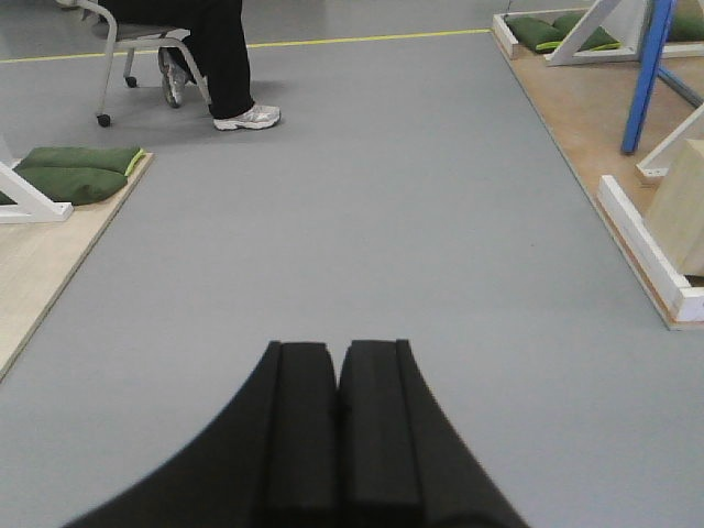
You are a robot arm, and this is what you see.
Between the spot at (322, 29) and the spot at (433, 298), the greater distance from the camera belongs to the spot at (322, 29).
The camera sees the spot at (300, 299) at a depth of 1.42 m.
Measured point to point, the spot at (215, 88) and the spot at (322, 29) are 1.46 m apart.
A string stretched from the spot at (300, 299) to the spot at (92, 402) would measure 0.53 m.
